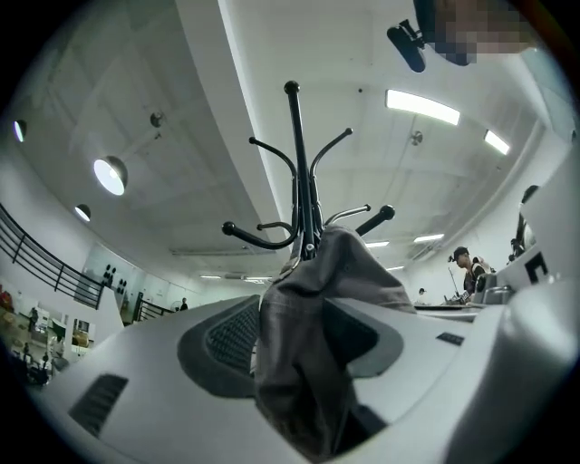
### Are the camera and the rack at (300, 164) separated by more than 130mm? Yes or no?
yes

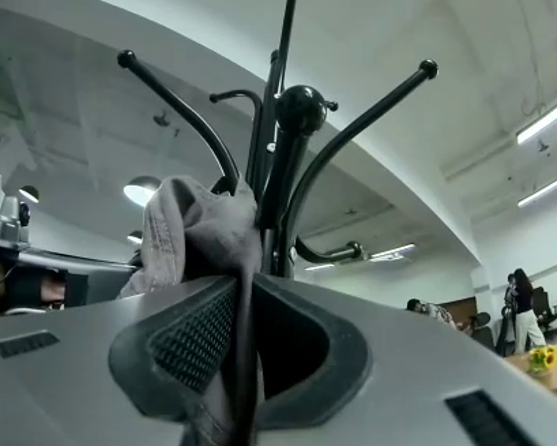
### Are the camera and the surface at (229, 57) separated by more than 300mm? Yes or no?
yes

